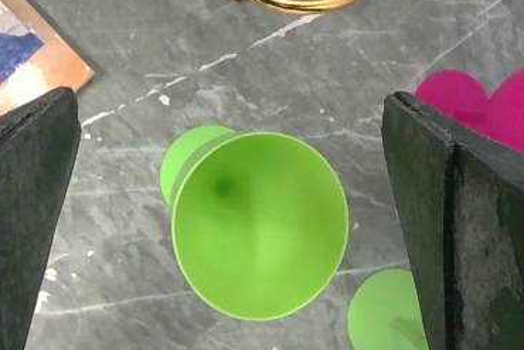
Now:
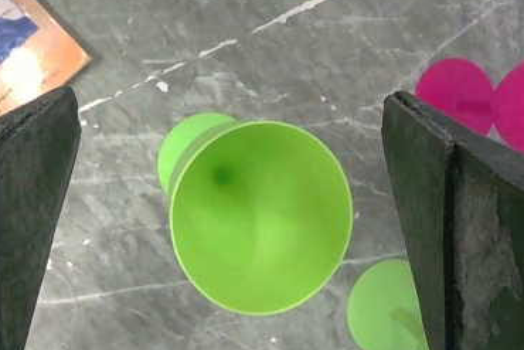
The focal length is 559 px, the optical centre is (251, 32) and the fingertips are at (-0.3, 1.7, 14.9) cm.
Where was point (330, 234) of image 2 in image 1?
[329, 241]
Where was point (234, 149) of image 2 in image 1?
[234, 160]
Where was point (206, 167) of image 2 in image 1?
[206, 178]
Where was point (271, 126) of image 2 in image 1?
[270, 137]
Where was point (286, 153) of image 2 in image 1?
[285, 163]
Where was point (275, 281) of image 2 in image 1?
[276, 287]
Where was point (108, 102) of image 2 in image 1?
[111, 116]
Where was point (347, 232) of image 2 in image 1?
[344, 237]
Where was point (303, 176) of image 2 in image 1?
[302, 185]
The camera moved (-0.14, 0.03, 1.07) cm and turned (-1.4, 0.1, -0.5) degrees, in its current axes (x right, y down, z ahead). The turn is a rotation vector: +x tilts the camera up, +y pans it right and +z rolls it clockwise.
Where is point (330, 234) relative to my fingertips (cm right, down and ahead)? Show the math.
In image 1: (329, 241)
Lens distortion: small
Corrected for the turn = (329, 241) rotated by (1.4, -0.1, 0.5) degrees = (326, 226)
Shift in y = 226 - 234 = -8 px, too small to triangulate
Depth: about 26.3 cm
Right of the camera = (x - centre x) * depth / focal length = (330 - 251) * 26.3 / 559 = 3.7 cm
Down from the camera = (y - centre y) * depth / focal length = (234 - 32) * 26.3 / 559 = 9.5 cm
Offset = (right, down, depth) - fingertips = (3.7, 9.5, 26.3) - (-0.3, 1.7, 14.9) = (4.0, 7.8, 11.4) cm
Would the fingertips close on that exact spot? no
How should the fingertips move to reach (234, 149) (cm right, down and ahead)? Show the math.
In image 1: (234, 160)
Lens distortion: small
Corrected for the turn = (234, 160) rotated by (1.4, -0.1, 0.5) degrees = (232, 146)
Shift in y = 146 - 149 = -3 px, too small to triangulate
Depth: about 33.8 cm
Right of the camera = (x - centre x) * depth / focal length = (234 - 251) * 33.8 / 559 = -1.0 cm
Down from the camera = (y - centre y) * depth / focal length = (149 - 32) * 33.8 / 559 = 7.1 cm
Offset = (right, down, depth) - fingertips = (-1.0, 7.1, 33.8) - (-0.3, 1.7, 14.9) = (-0.7, 5.4, 18.9) cm
Would the fingertips close on that exact spot? no
